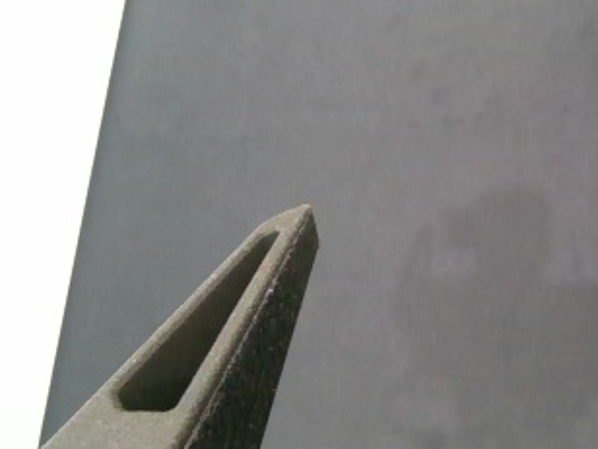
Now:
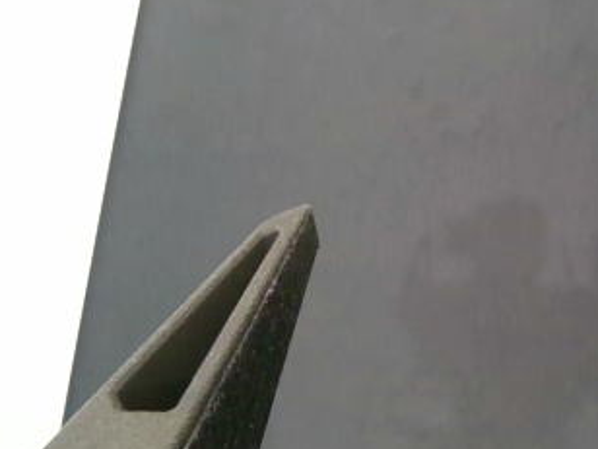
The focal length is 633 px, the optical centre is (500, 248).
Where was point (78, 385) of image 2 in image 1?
[62, 380]
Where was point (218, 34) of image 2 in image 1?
[210, 12]
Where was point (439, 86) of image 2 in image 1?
[441, 67]
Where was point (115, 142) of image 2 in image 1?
[103, 126]
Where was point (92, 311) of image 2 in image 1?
[77, 302]
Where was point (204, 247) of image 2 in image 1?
[195, 236]
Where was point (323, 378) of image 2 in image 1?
[317, 373]
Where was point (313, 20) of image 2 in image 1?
out of view
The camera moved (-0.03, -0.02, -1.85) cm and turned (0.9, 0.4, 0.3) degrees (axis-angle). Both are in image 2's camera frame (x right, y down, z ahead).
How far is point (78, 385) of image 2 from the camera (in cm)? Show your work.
In image 1: (62, 380)
Lens distortion: small
Corrected for the turn = (62, 380) rotated by (-0.9, -0.4, -0.3) degrees = (55, 393)
Parallax in x = 55 - 78 = -23 px
Pixels from centre = 55 - 500 = -445 px
Depth = (focal length * move right - pixels from centre * move ahead) / parallax = (633 * (-0.03) - (-445) * (-1.85)) / (-23) = (-18.99 - 823.25) / (-23) = -842.24 / (-23) = 36.6 cm
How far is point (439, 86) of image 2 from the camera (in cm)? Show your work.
In image 1: (441, 67)
Lens distortion: small
Corrected for the turn = (441, 67) rotated by (-0.9, -0.4, -0.3) degrees = (436, 78)
Parallax in y = 78 - 86 = -8 px, too small to triangulate
Estimated depth ~ 42.7 cm
